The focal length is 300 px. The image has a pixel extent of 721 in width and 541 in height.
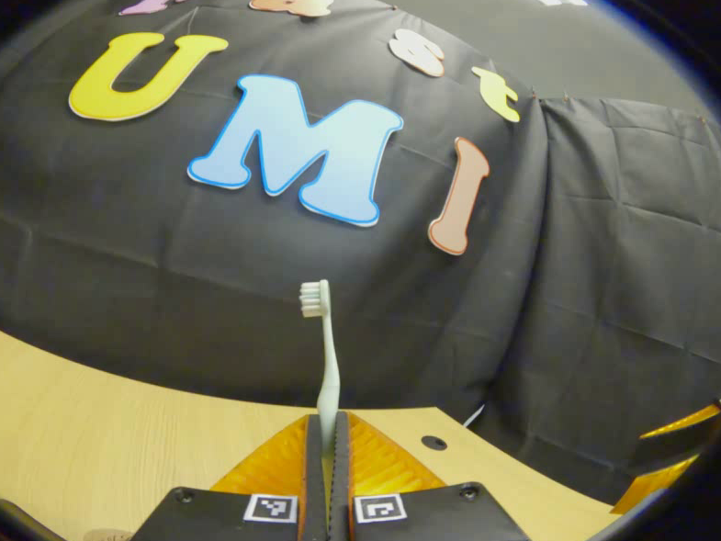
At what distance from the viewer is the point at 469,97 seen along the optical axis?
2.538 ft

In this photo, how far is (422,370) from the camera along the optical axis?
2.504ft

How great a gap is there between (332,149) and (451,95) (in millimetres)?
501

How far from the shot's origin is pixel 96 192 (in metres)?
0.379

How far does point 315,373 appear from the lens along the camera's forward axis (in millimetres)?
617

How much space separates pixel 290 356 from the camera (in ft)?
1.928

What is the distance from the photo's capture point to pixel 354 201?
633 mm

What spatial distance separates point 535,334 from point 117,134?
1.319 m

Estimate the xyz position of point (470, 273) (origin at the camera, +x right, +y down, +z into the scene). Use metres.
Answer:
(0.316, 0.006, 0.798)

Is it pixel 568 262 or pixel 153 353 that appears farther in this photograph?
pixel 568 262

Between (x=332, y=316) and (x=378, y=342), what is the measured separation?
0.140m

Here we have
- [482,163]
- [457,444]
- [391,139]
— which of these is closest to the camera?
[457,444]

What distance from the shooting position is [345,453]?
86mm

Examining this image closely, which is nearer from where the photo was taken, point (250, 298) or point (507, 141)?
point (250, 298)

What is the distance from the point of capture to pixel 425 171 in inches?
28.02

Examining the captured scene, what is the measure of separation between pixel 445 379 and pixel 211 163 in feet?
2.914

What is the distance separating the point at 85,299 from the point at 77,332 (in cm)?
8.7

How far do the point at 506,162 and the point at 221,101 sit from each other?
2.861 ft

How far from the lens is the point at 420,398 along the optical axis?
0.777 m

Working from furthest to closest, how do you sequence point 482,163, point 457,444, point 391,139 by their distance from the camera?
point 482,163 → point 391,139 → point 457,444

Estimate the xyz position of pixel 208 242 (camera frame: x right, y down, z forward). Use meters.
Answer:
(-0.285, -0.062, 0.501)

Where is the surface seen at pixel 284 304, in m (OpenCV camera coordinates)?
(-0.152, 0.077, 0.570)

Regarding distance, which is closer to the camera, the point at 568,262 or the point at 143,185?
the point at 143,185
